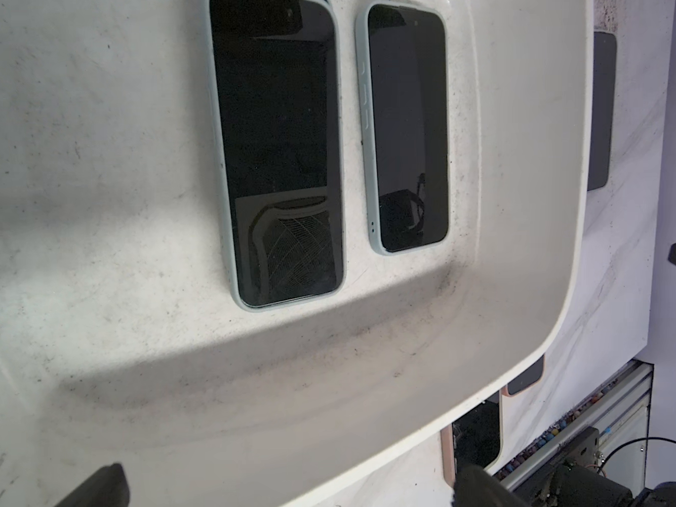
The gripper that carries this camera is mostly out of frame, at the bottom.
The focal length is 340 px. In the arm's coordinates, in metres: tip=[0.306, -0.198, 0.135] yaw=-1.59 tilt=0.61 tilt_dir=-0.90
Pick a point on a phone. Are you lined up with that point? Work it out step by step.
Phone: at (274, 81)
Where the gripper would land if lowered vertically: (199, 369)
Gap right in the picture: about 0.038 m
Gap up in the picture: about 0.148 m
Picture right, in the arm's axes = (cos(yaw), sin(yaw)) = (cos(-1.59), sin(-1.59)) = (-0.019, -1.000)
Picture up, in the arm's axes = (-sin(yaw), cos(yaw)) = (1.000, -0.019)
Move = gap right * picture right + gap up * picture up = 0.038 * (-0.019, -1.000) + 0.148 * (1.000, -0.019) = (0.147, -0.041) m
Goal = tip + move = (0.306, -0.198) + (0.147, -0.041) = (0.453, -0.239) m
Length of the move = sqrt(0.147^2 + (-0.041)^2) = 0.153 m
Lined up (within 0.02 m)? 0.153 >= 0.02, so no
